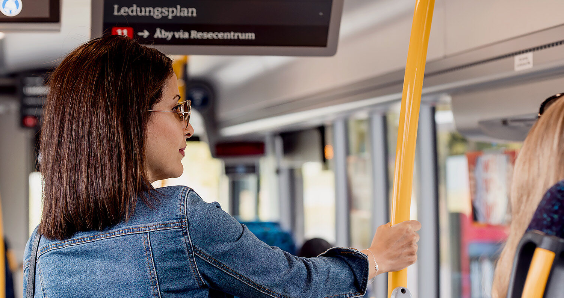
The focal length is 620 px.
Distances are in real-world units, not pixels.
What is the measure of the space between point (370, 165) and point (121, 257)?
435 centimetres

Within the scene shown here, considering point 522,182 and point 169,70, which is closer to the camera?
point 522,182

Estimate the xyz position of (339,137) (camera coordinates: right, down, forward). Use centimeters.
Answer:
(54, -11, 582)

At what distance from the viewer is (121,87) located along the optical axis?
1.30 metres

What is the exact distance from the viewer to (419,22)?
1588 mm

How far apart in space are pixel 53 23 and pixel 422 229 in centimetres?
298

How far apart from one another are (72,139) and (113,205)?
0.17 m

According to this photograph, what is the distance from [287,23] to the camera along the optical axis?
2.50m

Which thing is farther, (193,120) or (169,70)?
(193,120)

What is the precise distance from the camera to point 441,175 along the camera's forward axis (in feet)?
14.8

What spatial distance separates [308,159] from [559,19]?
418cm

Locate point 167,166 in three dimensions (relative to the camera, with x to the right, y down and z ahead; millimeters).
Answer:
(-258, 40, 1378)

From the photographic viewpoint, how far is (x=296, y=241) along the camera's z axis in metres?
7.38

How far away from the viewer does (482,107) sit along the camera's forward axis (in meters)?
3.23

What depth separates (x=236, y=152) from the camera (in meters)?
8.13

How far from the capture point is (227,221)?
4.14ft

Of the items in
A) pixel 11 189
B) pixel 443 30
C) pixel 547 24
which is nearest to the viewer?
pixel 547 24

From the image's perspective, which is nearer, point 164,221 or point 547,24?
point 164,221

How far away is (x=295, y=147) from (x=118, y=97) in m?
5.66

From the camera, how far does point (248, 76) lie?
264 inches

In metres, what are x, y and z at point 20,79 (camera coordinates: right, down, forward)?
(-2.93, -0.77, 6.84)

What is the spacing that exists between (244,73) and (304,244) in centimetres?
294

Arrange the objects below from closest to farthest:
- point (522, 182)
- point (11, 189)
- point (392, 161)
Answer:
point (522, 182)
point (392, 161)
point (11, 189)
